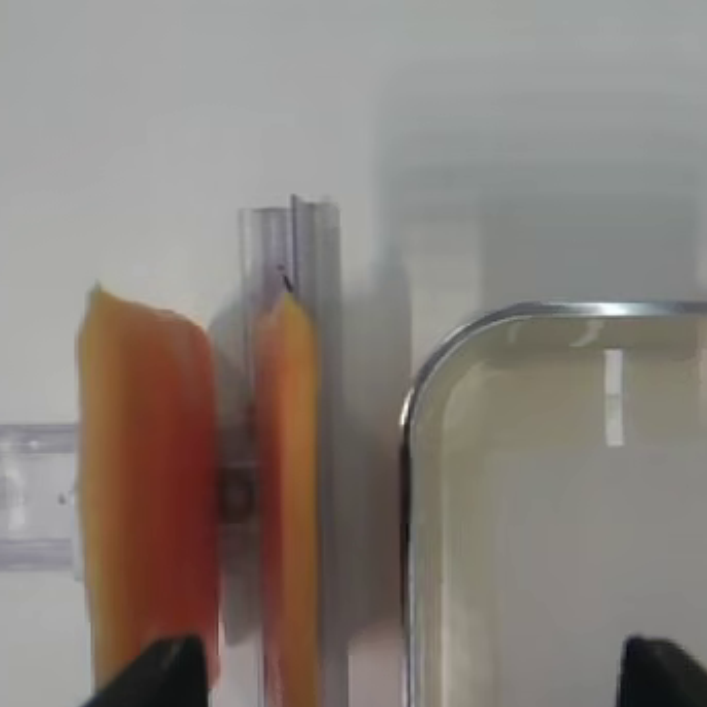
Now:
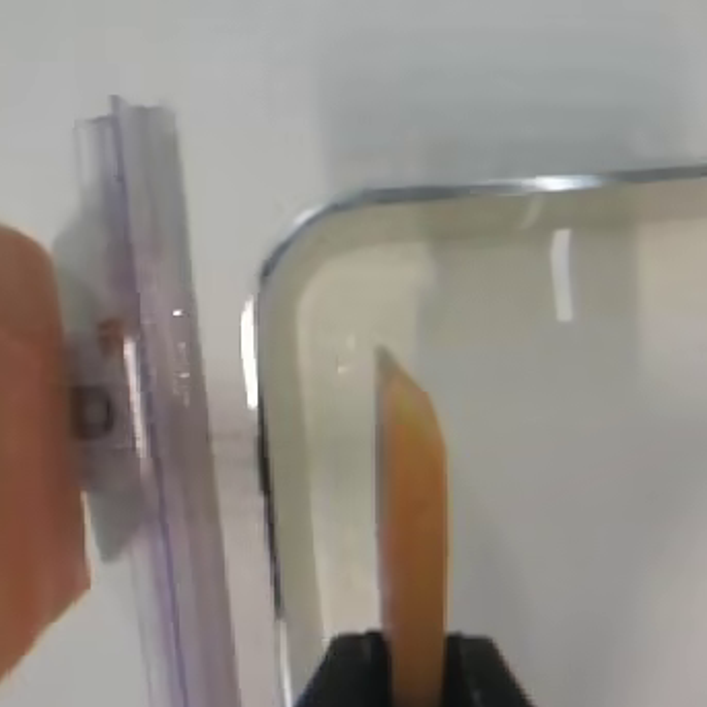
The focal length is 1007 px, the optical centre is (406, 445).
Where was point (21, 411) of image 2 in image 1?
[186, 499]
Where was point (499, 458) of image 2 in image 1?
[634, 568]
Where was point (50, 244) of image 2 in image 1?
[208, 328]
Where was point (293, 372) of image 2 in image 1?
[433, 466]
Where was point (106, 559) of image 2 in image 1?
[231, 641]
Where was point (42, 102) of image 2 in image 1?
[214, 190]
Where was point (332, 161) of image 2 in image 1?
[491, 263]
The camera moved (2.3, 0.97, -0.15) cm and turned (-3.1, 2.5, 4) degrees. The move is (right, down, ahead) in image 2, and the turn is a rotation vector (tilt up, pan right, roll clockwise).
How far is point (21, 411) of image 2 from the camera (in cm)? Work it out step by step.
Same point in image 1: (186, 499)
Lens distortion: small
With the camera's turn undone = (186, 499) rotated by (3.1, -2.5, -4) degrees = (142, 462)
Shift in x = 142 - 21 = 121 px
Pixels from centre = 142 - 406 = -264 px
Depth = (focal length × move right - pixels from centre × move ahead) / shift = (1007 × 2.3 - (-264) × (-0.15)) / 121 = (2316.1 - 39.6) / 121 = 2276.5 / 121 = 18.8 cm
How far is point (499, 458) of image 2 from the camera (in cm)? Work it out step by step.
Same point in image 1: (634, 568)
Lens distortion: small
With the camera's turn undone = (634, 568) rotated by (3.1, -2.5, -4) degrees = (593, 498)
Shift in x = 593 - 499 = 94 px
Pixels from centre = 593 - 406 = 187 px
Depth = (focal length × move right - pixels from centre × move ahead) / shift = (1007 × 2.3 - 187 × (-0.15)) / 94 = (2316.1 - (-28.05)) / 94 = 2344.15 / 94 = 24.9 cm
